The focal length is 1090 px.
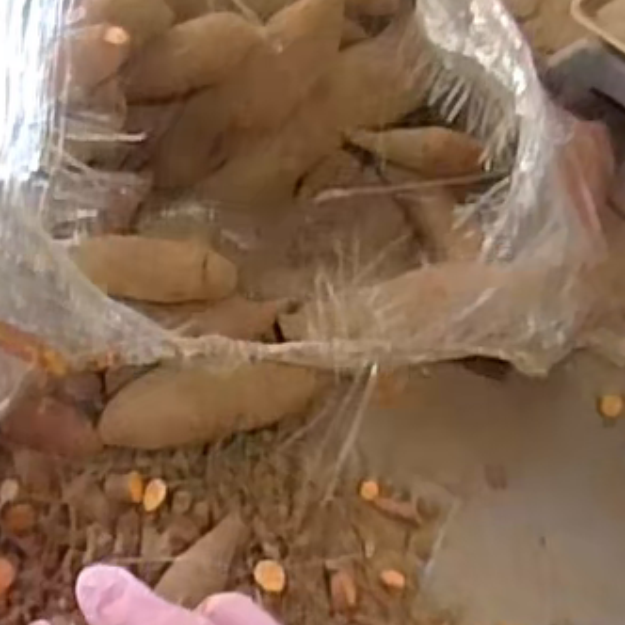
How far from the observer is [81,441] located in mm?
700

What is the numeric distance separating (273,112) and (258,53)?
47 mm

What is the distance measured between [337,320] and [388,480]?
11.4cm

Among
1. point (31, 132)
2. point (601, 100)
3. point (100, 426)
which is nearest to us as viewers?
point (31, 132)

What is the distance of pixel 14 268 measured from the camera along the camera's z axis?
0.662 m

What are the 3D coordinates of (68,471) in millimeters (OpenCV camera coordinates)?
(-155, 101, 693)

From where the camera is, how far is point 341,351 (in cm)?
68.7

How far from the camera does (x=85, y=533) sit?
26.95 inches

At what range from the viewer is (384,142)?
31.37 inches

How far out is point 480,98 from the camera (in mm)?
717

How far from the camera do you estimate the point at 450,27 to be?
29.15 inches

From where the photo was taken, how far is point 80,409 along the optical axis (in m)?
0.712

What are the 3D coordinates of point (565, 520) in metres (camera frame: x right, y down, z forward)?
(0.156, 0.128, 0.724)

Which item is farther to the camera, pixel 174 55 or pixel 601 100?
pixel 601 100

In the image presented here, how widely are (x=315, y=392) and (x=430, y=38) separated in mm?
251

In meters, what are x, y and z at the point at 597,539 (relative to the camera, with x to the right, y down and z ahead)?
(0.174, 0.138, 0.720)

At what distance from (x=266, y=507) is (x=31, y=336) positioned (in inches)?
7.25

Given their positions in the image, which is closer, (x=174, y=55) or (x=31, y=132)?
(x=31, y=132)

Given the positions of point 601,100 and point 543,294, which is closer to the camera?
point 543,294

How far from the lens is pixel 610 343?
0.791 meters

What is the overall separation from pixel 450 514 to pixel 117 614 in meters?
0.405

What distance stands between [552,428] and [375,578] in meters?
0.163

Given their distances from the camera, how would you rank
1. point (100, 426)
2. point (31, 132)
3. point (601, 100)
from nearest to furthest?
point (31, 132), point (100, 426), point (601, 100)
